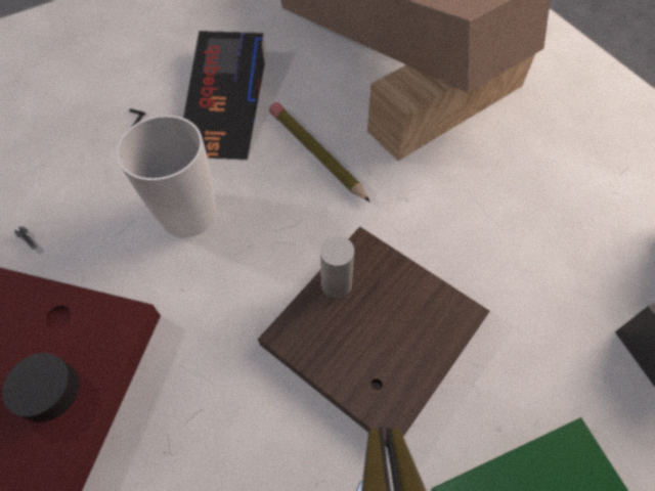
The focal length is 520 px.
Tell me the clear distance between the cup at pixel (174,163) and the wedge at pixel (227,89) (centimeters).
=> 3.0 cm.
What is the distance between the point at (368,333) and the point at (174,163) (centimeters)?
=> 16.5 cm.
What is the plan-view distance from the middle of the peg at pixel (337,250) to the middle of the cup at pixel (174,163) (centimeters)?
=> 11.5 cm.
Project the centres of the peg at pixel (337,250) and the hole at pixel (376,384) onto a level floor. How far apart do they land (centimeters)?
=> 6.3 cm.
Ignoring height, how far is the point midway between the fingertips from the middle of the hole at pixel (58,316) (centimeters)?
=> 19.0 cm.
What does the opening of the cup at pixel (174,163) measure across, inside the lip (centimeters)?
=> 4.5 cm.
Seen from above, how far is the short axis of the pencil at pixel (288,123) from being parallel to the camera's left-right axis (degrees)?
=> 37 deg.
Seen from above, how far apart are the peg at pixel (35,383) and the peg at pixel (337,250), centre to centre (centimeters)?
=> 16.5 cm.
